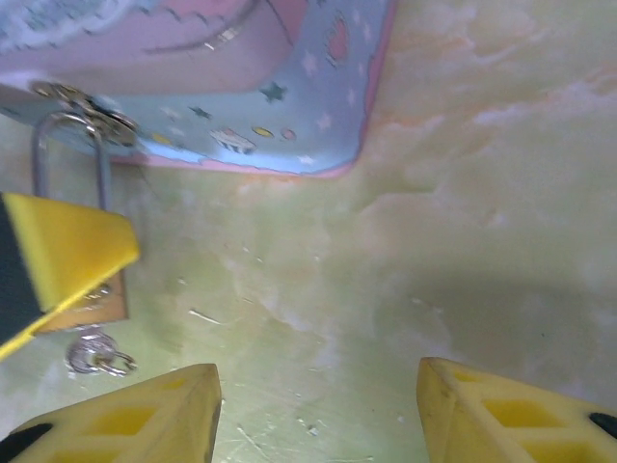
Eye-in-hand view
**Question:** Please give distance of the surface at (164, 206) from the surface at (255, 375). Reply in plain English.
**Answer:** Estimated: 9.4 centimeters.

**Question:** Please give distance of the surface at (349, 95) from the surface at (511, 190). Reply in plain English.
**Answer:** Estimated: 6.0 centimeters.

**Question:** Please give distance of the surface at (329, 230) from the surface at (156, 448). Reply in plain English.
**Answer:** Estimated: 9.3 centimeters.

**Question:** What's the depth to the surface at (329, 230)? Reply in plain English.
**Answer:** 13.9 centimeters, roughly.

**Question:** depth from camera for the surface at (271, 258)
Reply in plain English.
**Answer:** Depth: 14.6 centimeters.

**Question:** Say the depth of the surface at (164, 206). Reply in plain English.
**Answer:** It's 18.1 centimeters away.

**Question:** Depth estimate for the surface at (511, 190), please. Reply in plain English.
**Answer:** Roughly 11.6 centimeters from the viewpoint.

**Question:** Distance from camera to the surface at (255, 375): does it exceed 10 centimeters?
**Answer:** Yes

